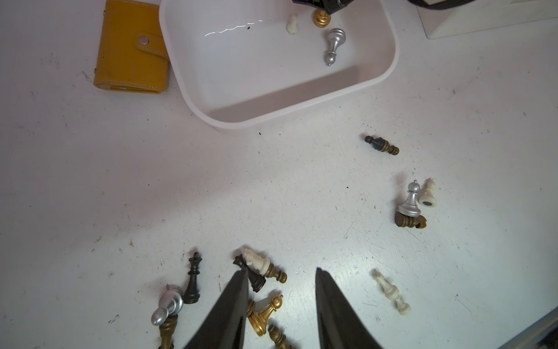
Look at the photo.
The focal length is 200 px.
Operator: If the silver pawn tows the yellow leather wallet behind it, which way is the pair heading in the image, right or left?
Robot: right
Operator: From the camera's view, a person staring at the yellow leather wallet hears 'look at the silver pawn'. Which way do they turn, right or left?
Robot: right
